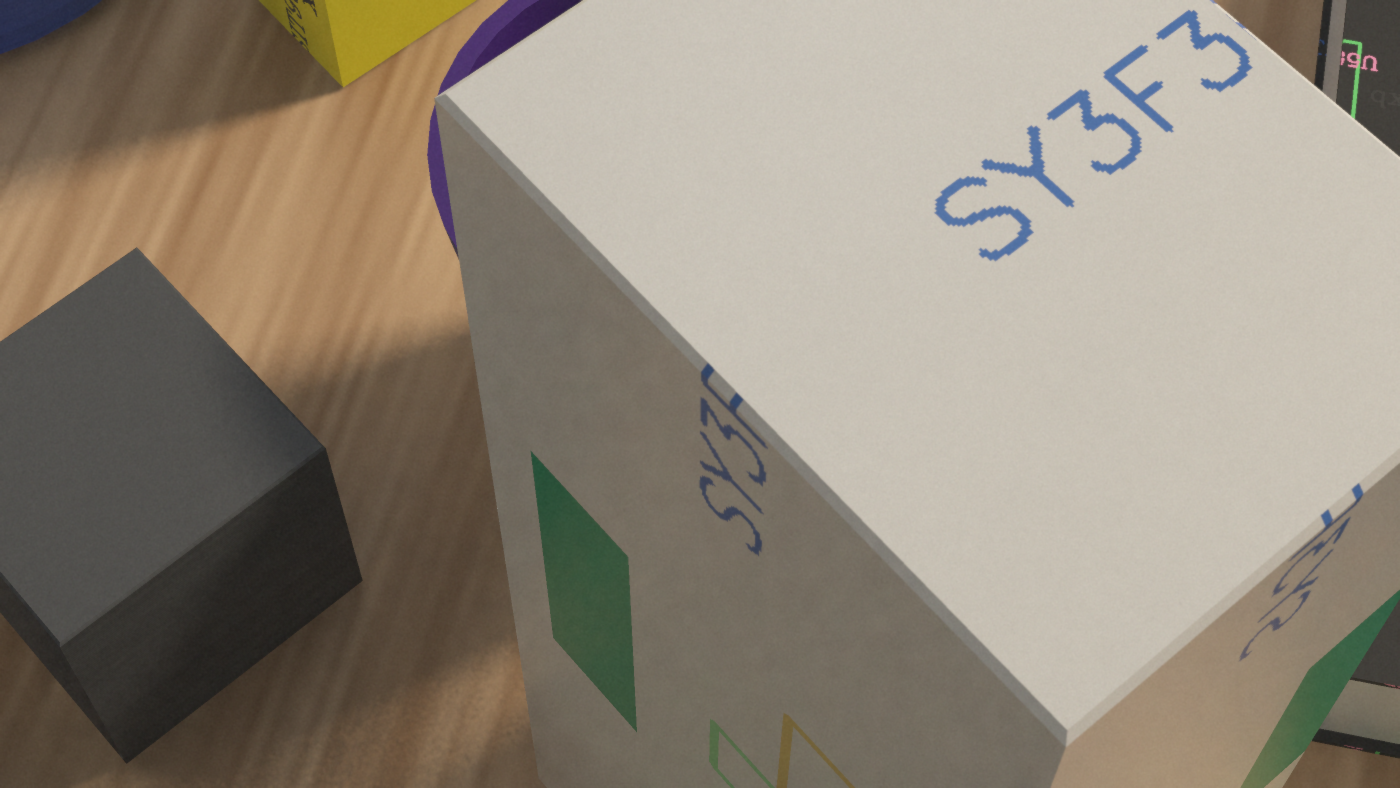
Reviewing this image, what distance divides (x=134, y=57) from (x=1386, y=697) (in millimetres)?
248

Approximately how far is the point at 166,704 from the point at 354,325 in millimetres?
78

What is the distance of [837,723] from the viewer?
9.31 inches

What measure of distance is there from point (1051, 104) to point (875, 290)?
26 millimetres

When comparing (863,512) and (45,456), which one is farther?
(45,456)

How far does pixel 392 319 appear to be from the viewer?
1.378ft

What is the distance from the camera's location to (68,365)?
0.361m

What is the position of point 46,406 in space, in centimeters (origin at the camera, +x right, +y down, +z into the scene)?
(-9.6, 0.2, 35.8)

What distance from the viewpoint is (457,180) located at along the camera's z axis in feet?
0.758

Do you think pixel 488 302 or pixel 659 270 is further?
pixel 488 302

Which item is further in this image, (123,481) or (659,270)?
(123,481)

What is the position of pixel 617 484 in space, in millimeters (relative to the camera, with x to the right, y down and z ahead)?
(-8, 9, 248)

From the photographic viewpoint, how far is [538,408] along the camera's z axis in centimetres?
25.5

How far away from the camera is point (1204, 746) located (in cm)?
24.3

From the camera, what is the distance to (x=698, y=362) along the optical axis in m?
0.208

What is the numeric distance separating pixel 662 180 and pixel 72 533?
0.162m

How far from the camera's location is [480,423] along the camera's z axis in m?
0.410
